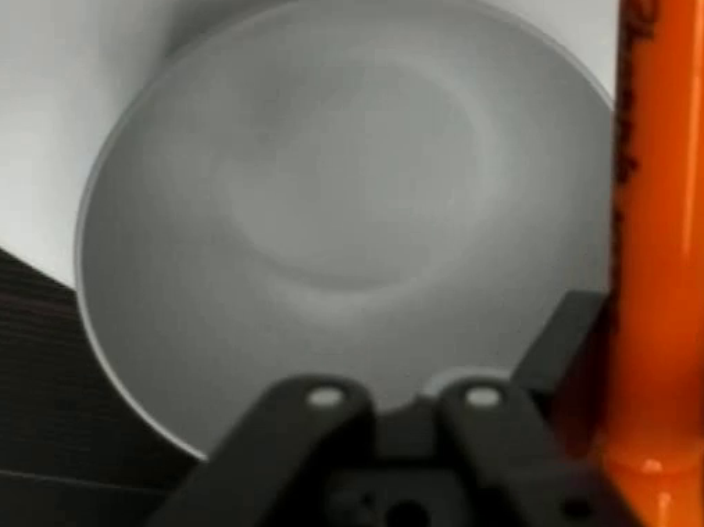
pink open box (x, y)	no pink open box visible
viewer distance to pixel (210,264)	0.354 metres
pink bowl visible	no
measured depth of the bowl at (345,193)	0.368 metres
